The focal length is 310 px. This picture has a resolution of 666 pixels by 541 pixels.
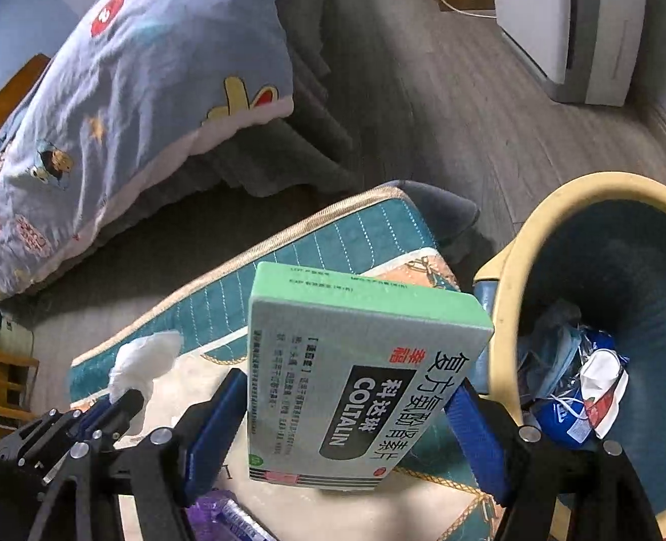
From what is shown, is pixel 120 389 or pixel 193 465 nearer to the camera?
pixel 193 465

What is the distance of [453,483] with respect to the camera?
14.3cm

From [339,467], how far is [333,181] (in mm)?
434

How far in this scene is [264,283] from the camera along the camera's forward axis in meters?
0.076

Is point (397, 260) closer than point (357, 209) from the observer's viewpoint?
Yes

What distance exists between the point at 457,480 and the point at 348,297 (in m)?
0.150

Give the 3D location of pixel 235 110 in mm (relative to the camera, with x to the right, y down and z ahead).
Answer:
(-91, -150, 253)

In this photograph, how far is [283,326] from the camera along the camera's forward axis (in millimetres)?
76

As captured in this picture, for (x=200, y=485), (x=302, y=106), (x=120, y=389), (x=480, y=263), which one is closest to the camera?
(x=200, y=485)

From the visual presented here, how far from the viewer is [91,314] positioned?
0.756 meters

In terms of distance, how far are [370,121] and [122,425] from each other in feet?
2.215

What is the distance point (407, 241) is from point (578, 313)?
267 millimetres

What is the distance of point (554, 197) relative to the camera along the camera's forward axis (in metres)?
0.160

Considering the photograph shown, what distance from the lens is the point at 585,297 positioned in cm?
27.1

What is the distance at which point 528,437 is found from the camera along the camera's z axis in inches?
2.47

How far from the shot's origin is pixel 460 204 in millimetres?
332

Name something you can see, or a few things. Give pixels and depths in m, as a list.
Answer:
- black label reading COLTALIN [368, 412]: 0.097 m
- grey wood-grain floor [440, 96]: 0.593 m

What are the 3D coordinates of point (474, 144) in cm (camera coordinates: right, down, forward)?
(26.4, -24.5, 51.3)
